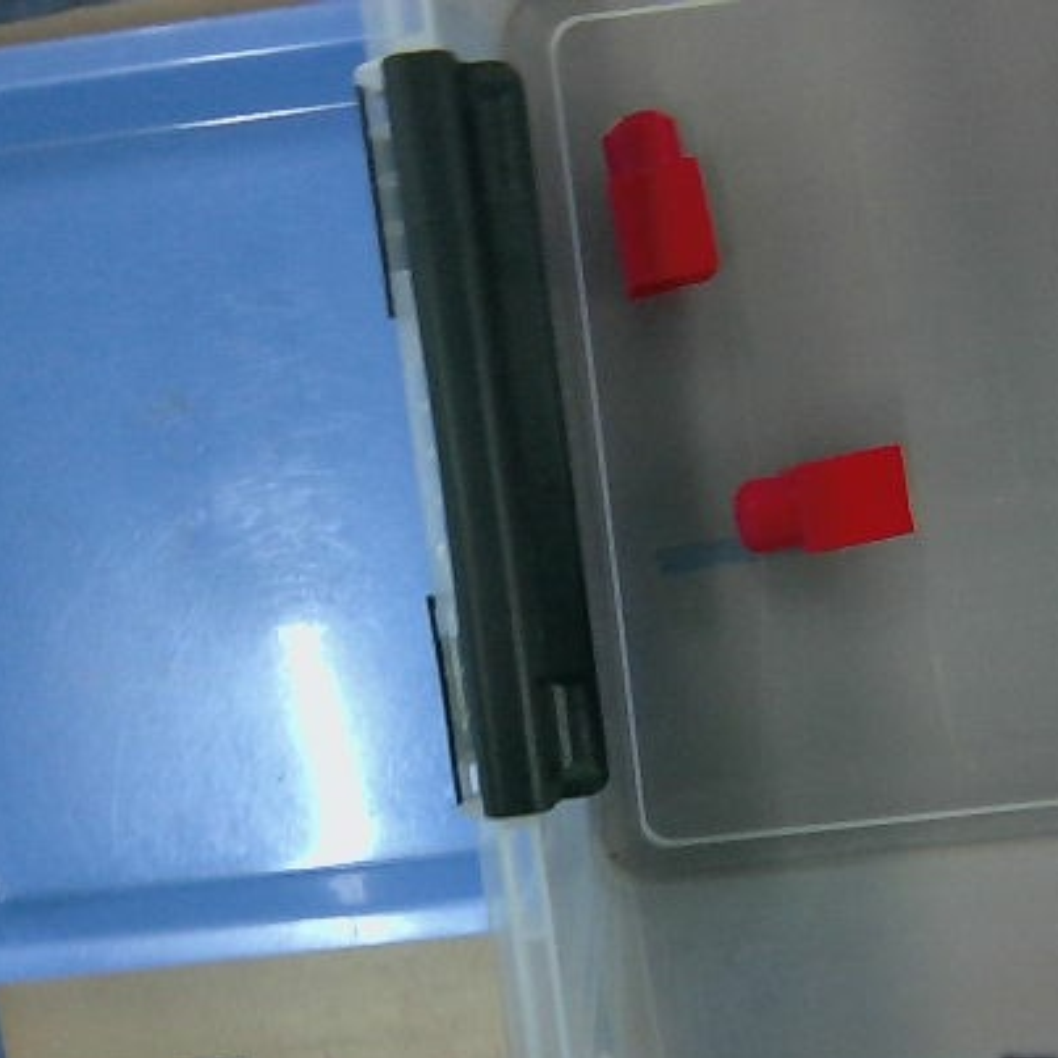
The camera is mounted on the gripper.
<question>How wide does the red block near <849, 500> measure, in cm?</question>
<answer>3.1 cm</answer>
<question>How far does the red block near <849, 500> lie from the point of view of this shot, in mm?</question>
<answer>417 mm</answer>
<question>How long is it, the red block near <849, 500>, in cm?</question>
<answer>5.8 cm</answer>
